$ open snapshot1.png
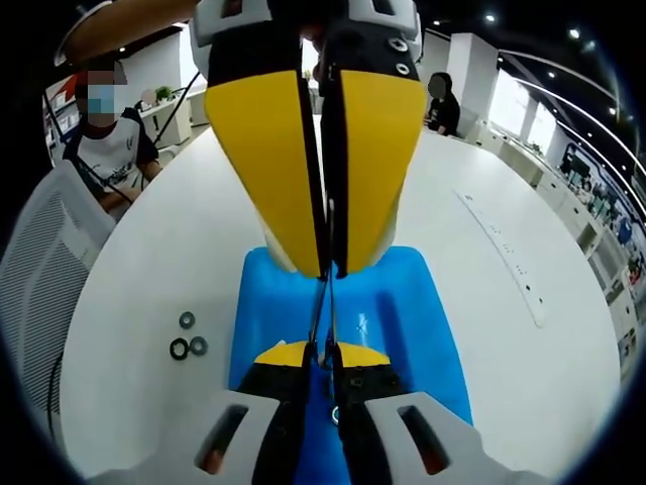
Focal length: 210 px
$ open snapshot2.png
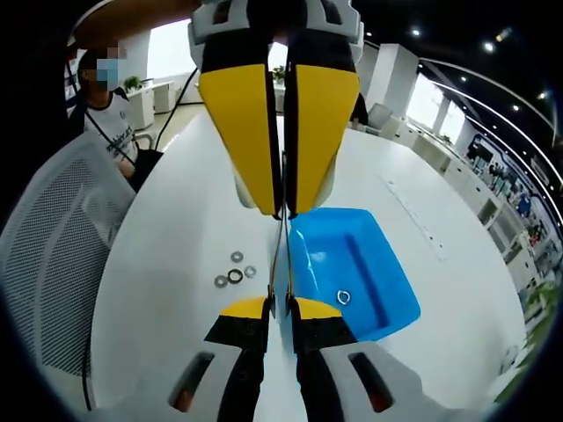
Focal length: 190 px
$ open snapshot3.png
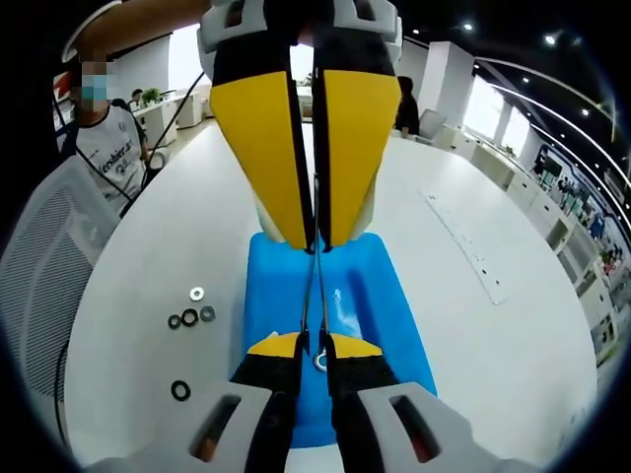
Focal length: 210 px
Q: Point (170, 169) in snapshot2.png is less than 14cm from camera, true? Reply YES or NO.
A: NO
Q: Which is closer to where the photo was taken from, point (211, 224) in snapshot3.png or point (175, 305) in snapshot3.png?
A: Point (175, 305) in snapshot3.png is nearer the lens.
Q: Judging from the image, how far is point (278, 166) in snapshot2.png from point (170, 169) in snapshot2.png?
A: Around 37.0cm.
